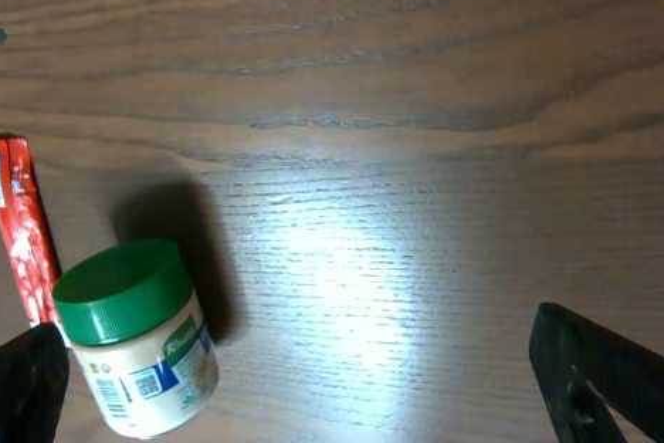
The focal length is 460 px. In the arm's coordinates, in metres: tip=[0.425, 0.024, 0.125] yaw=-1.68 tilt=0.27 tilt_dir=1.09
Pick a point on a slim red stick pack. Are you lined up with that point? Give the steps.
Slim red stick pack: pixel (4, 158)
Going straight down, the gripper lands at: (358, 169)
Error right in the picture ≈ -0.203 m
Error up in the picture ≈ -0.007 m, ignoring height (the point only appears above the landing spot because of the viewpoint)
Picture right, in the arm's axes = (cos(yaw), sin(yaw)) = (cos(-1.68), sin(-1.68)) = (-0.109, -0.994)
Picture up, in the arm's axes = (-sin(yaw), cos(yaw)) = (0.994, -0.109)
Move = error right × picture right + error up × picture up = -0.203 × (-0.109, -0.994) + (-0.007) × (0.994, -0.109) = (0.015, 0.203) m
New position = tip + move = (0.425, 0.024) + (0.015, 0.203) = (0.440, 0.227) m
Length of the move = √(0.015² + 0.203²) = 0.204 m
Lined up (within 0.02 m)? 0.204 ≥ 0.02, so no
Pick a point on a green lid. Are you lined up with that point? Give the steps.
Green lid: pixel (125, 288)
Going straight down, the gripper lands at: (358, 169)
Error right in the picture ≈ -0.098 m
Error up in the picture ≈ -0.049 m
Picture right, in the arm's axes = (cos(yaw), sin(yaw)) = (cos(-1.68), sin(-1.68)) = (-0.109, -0.994)
Picture up, in the arm's axes = (-sin(yaw), cos(yaw)) = (0.994, -0.109)
Move = error right × picture right + error up × picture up = -0.098 × (-0.109, -0.994) + (-0.049) × (0.994, -0.109) = (-0.038, 0.103) m
New position = tip + move = (0.425, 0.024) + (-0.038, 0.103) = (0.387, 0.127) m
Length of the move = √((-0.038)² + 0.103²) = 0.110 m
Lined up (within 0.02 m)? 0.110 ≥ 0.02, so no
